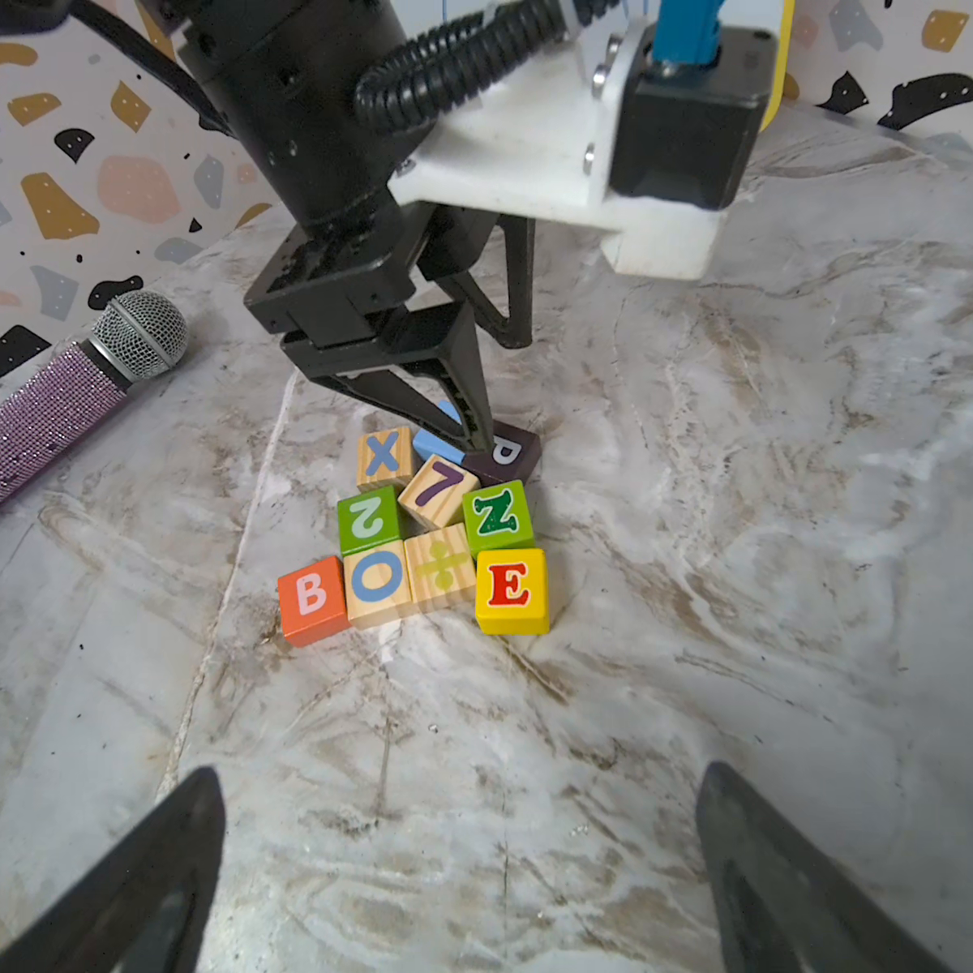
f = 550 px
Prompt: Toward which side of the frame must the microphone be moved to get to the cube seen at [367, 515]? Say left or right.
Response: right

Prompt: To be placed on the cube seen at [367, 515], does the microphone have to go down or up in the frame?
Response: down

Prompt: Which direction, right or left, gets the microphone over to the block seen at [512, 572]?
Response: right

Prompt: Answer down or up: on screen, which way is the block seen at [512, 572] from the microphone?
Response: down

